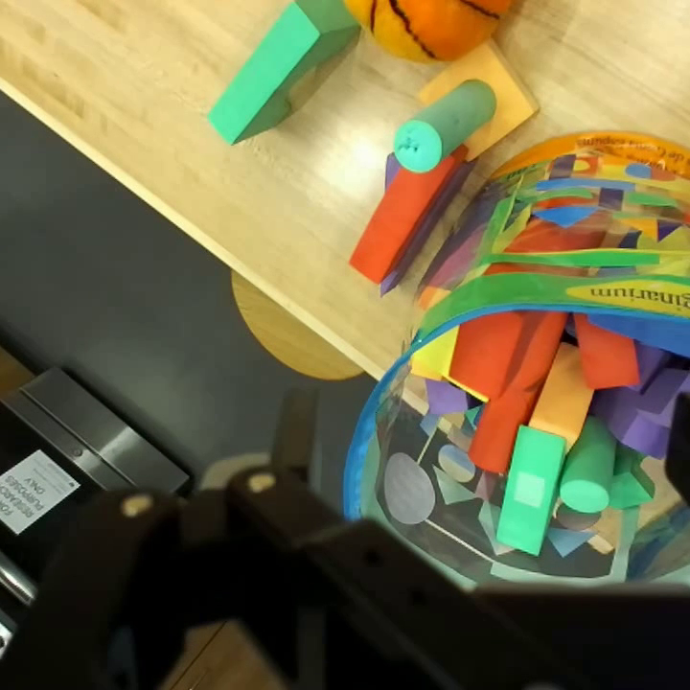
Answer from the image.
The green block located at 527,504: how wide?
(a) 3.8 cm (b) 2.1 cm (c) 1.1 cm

(a)

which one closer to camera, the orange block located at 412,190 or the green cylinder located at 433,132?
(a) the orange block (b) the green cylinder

(b)

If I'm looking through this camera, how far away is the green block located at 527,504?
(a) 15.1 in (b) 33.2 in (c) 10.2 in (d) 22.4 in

(d)

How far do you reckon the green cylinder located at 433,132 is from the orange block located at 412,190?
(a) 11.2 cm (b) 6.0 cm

(a)

